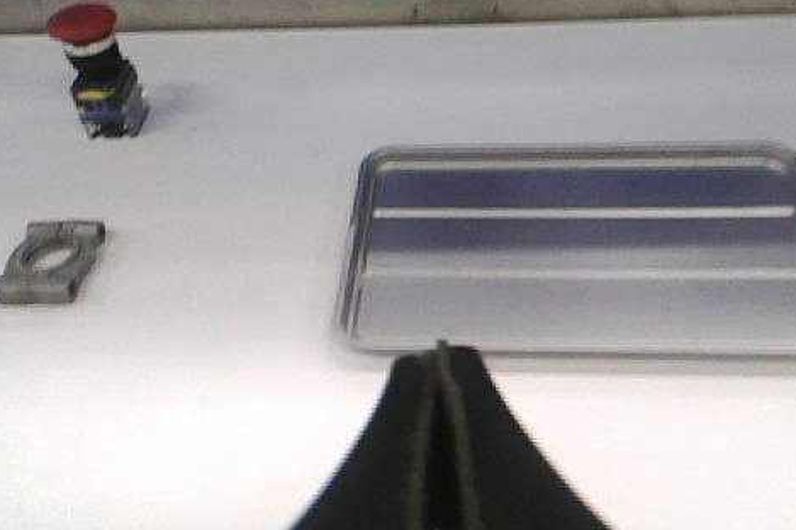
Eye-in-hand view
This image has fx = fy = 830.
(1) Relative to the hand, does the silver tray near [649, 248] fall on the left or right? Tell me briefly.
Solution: From what I can see, right.
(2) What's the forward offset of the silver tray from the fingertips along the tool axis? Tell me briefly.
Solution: 0.263 m.
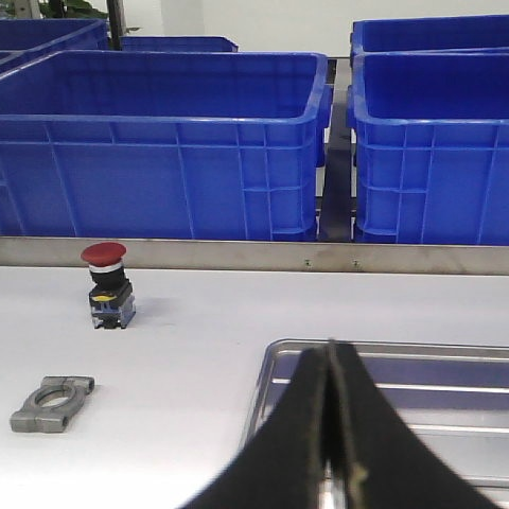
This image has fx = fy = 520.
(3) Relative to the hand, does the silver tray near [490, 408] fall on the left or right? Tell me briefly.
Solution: From what I can see, right.
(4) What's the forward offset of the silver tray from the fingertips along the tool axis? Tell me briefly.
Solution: 0.214 m.
